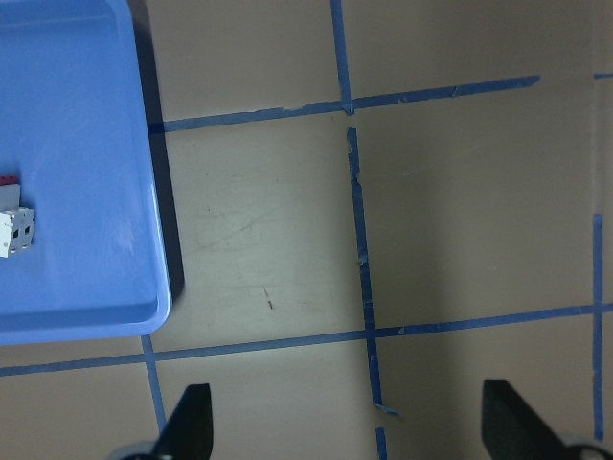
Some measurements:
Please report the distance between the lens and the spot at pixel (420, 211).
A. 17.6 inches
B. 36.7 inches
A
please estimate depth for the spot at pixel (155, 68)
A. 37.6 inches
B. 25.0 inches
C. 16.7 inches
C
Nearer to camera: the spot at pixel (130, 42), or the spot at pixel (524, 259)?
A. the spot at pixel (130, 42)
B. the spot at pixel (524, 259)
A
